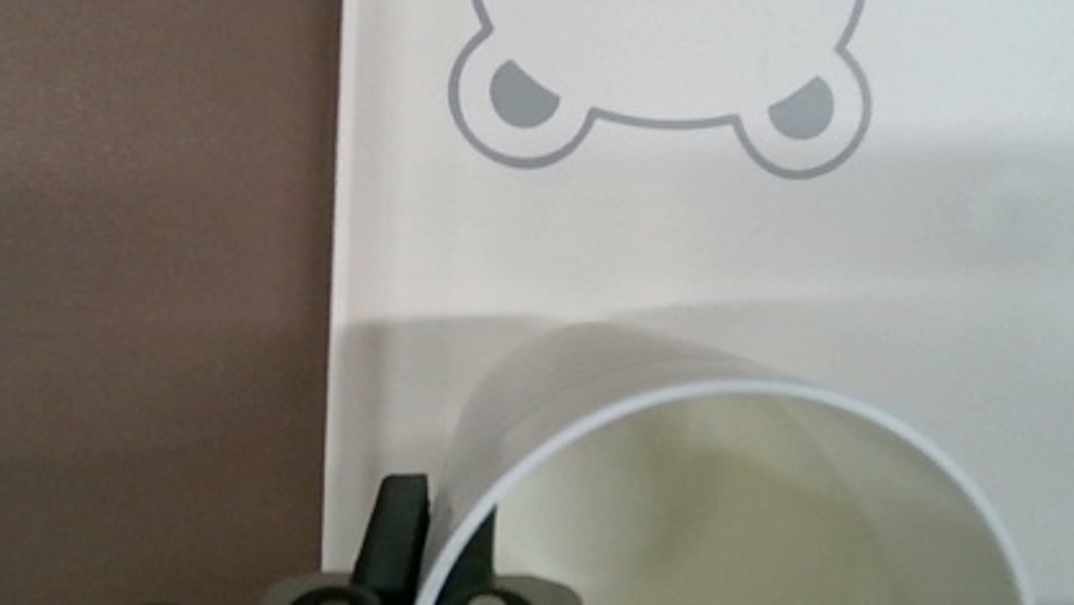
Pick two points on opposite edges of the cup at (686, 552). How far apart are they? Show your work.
Physical size ≈ 8.4 cm
Edges: (430, 535), (1024, 575)
Size in the image = √((1024 − 430)² + (575 − 535)²) = 595 px
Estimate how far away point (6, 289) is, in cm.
20.9
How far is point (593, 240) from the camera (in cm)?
21.8
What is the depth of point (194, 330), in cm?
21.3
